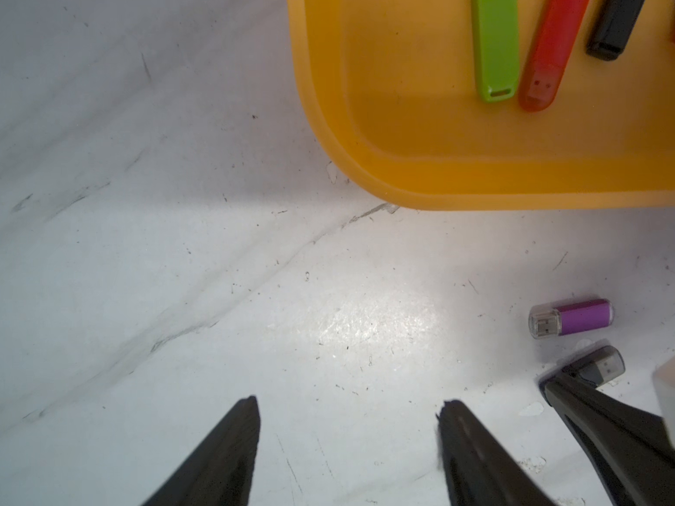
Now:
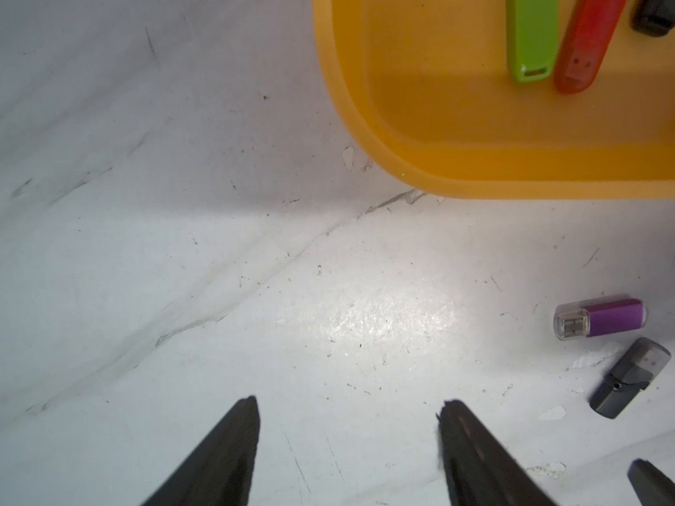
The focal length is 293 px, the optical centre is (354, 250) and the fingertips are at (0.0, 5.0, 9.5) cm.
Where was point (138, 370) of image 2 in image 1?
[134, 375]
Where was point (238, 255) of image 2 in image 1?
[229, 263]
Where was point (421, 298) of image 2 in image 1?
[404, 302]
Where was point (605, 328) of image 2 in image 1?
[575, 327]
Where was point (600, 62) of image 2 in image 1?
[559, 83]
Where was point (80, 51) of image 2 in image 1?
[79, 75]
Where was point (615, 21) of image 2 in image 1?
[570, 46]
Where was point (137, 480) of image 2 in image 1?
[133, 485]
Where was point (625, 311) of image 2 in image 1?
[593, 310]
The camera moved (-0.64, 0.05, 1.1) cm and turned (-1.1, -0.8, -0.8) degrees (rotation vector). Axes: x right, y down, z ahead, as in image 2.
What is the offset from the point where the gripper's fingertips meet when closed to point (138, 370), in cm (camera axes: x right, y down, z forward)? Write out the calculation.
Same point in image 1: (134, 375)
Lens distortion: small
Corrected for the turn = (134, 375) rotated by (1.1, 0.8, 0.8) degrees = (140, 364)
Parallax in y = 364 - 370 = -6 px, too small to triangulate
Depth by eye: about 19.1 cm
Right of the camera: about -14.1 cm
Down from the camera: about 7.3 cm
From the fingertips = (right, down, depth) - fingertips = (-14.1, 7.3, 19.1) - (0.0, 5.0, 9.5) = (-14.1, 2.3, 9.6) cm
Is that point where the fingertips would close? no
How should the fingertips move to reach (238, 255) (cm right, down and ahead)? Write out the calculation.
Same point in image 1: (229, 263)
Lens distortion: small
Corrected for the turn = (229, 263) rotated by (1.1, 0.8, 0.8) degrees = (234, 256)
Parallax in x = 234 - 238 = -4 px, too small to triangulate
Depth by eye: about 17.1 cm
Right of the camera = (x - centre x) * depth / focal length = (238 - 354) * 17.1 / 293 = -6.8 cm
Down from the camera = (y - centre y) * depth / focal length = (255 - 250) * 17.1 / 293 = 0.3 cm
From the fingertips = (right, down, depth) - fingertips = (-6.8, 0.3, 17.1) - (0.0, 5.0, 9.5) = (-6.8, -4.7, 7.6) cm
Is that point where the fingertips would close? no
